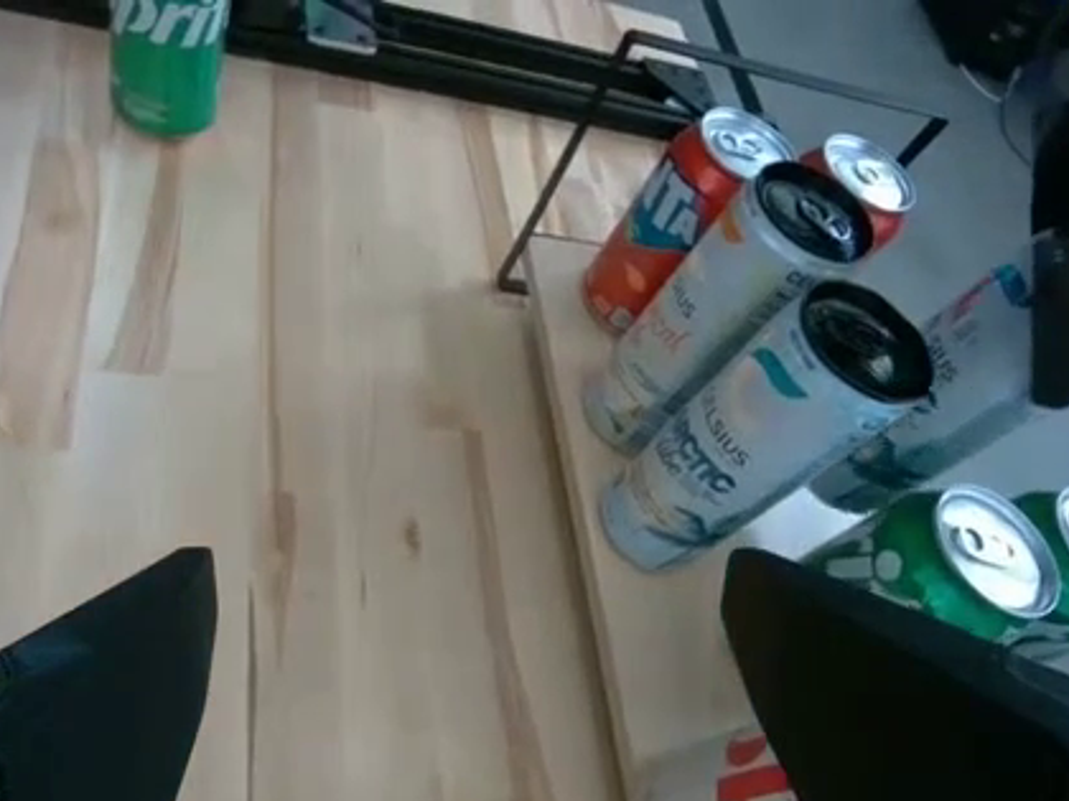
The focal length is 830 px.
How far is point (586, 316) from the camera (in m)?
0.48
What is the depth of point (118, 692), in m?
0.08
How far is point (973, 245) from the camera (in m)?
2.37
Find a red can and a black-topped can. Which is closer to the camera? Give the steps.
Red can: at (729, 143), depth ≈ 40.0 cm
Black-topped can: at (785, 242), depth ≈ 31.8 cm
Comparison: 31.8 < 40.0
Closer to the camera: black-topped can
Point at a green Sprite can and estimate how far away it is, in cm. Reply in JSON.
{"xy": [948, 555], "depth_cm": 29.8}
